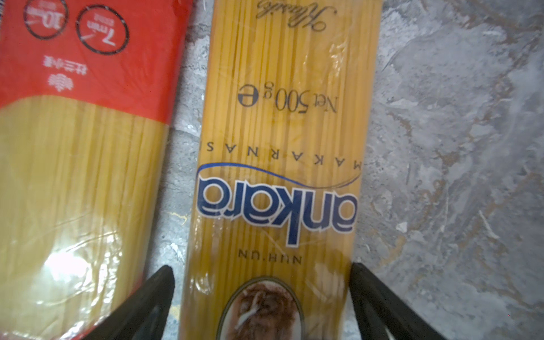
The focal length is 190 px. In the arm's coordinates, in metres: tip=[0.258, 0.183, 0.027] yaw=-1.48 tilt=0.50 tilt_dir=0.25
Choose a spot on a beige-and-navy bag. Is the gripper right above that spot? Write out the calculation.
Beige-and-navy bag: at (280, 147)
Going straight down, the gripper lands at: (256, 275)
Gap right in the image ≈ 0.011 m
Gap up in the image ≈ 0.058 m
Image right, in the arm's axes = (cos(yaw), sin(yaw)) = (cos(-1.48), sin(-1.48)) = (0.091, -0.996)
Image up, in the arm's axes = (-sin(yaw), cos(yaw)) = (0.996, 0.091)
Move = gap right * image right + gap up * image up = 0.011 * (0.091, -0.996) + 0.058 * (0.996, 0.091) = (0.059, -0.006) m
Goal = tip + move = (0.258, 0.183) + (0.059, -0.006) = (0.317, 0.177) m
Distance to move = sqrt(0.059^2 + (-0.006)^2) = 0.059 m
Lined up (within 0.02 m)? 0.059 >= 0.02, so no
